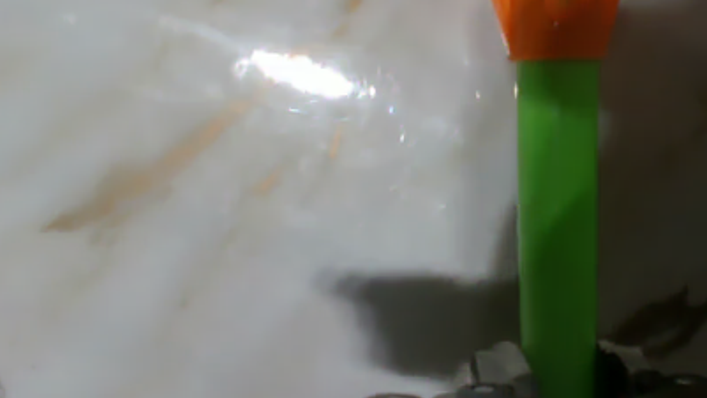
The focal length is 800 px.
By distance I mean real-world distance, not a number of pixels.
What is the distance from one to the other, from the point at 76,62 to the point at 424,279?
0.122 metres

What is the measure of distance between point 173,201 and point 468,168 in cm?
9.0

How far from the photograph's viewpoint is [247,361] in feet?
0.829

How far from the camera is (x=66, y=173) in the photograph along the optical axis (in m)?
0.248

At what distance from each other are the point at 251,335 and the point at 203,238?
34mm

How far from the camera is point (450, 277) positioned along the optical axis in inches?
9.63

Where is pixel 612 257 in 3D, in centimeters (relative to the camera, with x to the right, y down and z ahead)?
(8.0, 1.8, 24.0)

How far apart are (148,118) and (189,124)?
0.012 m

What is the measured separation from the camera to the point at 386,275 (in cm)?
24.6

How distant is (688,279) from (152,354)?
0.167 metres

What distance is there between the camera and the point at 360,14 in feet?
0.771

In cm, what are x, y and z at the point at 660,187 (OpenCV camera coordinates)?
(9.3, -0.3, 23.6)

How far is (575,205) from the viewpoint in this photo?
7.07 inches

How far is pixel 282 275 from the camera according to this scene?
0.248 m

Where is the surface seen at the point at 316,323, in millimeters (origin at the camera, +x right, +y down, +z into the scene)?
(-11, 39, 249)

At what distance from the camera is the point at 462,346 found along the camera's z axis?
9.75 inches

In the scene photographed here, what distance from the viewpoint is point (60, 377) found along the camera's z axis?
0.257 meters

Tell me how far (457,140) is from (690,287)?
86 mm
